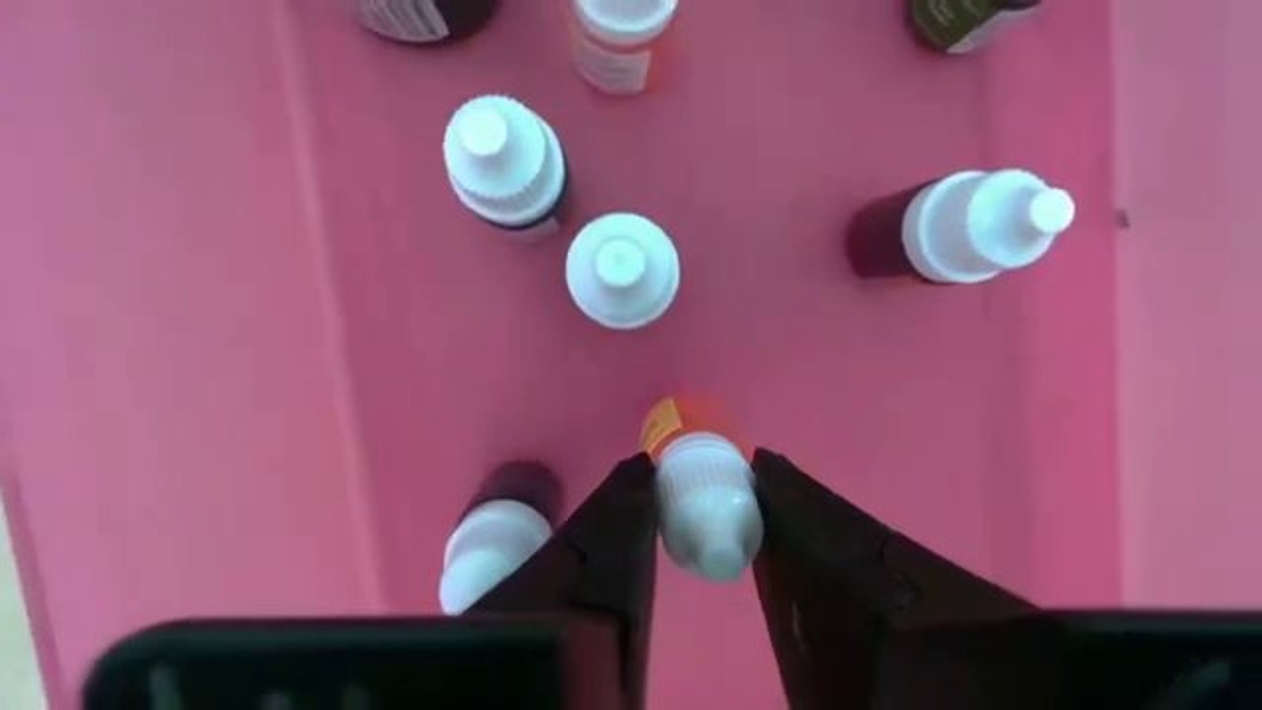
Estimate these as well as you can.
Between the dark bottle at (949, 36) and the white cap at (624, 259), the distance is 0.09 m.
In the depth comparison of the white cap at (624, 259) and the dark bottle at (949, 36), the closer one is the white cap.
